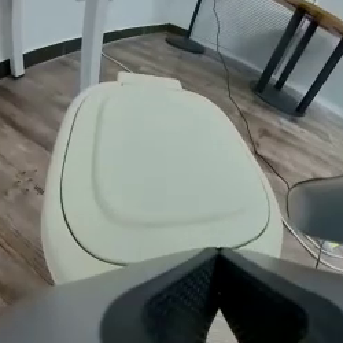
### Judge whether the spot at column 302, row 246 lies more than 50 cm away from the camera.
yes

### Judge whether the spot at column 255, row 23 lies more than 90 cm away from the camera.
yes

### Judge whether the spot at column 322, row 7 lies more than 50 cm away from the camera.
yes

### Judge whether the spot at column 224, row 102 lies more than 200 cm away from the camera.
no

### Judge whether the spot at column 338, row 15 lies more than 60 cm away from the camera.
yes

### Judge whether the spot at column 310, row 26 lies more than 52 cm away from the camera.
yes

